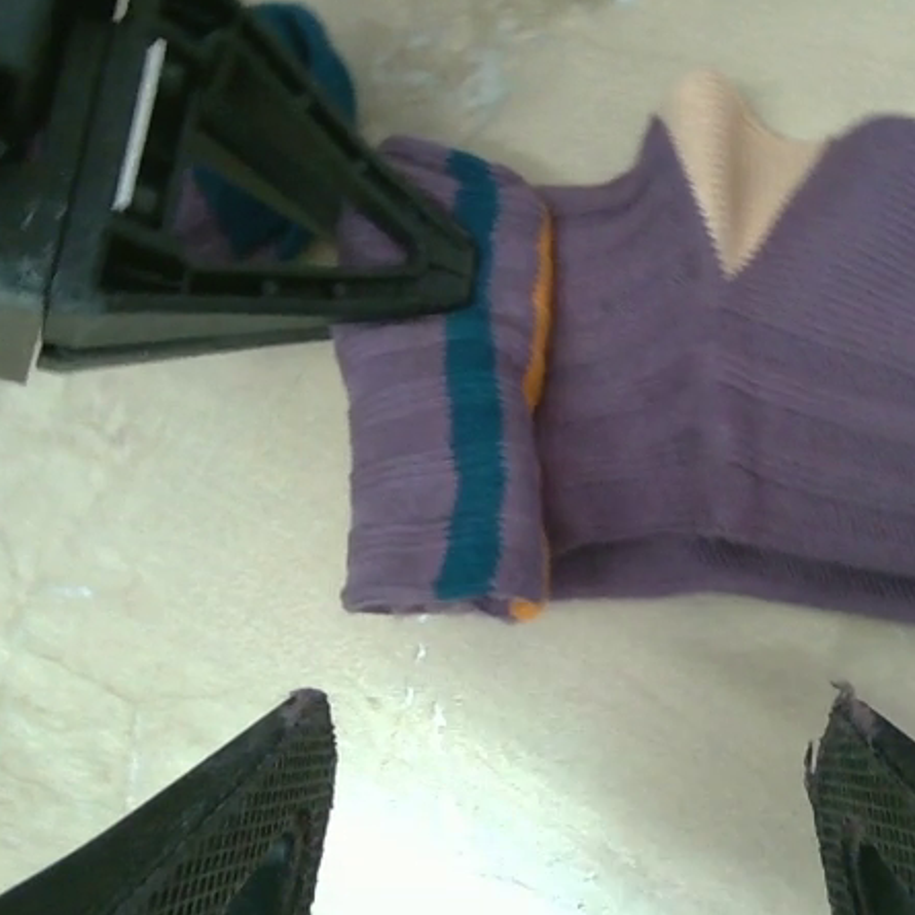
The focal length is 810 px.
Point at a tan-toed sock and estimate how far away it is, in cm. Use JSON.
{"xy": [909, 387], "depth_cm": 16.4}
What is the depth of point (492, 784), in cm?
16.7
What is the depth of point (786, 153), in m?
0.183
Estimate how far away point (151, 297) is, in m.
0.125
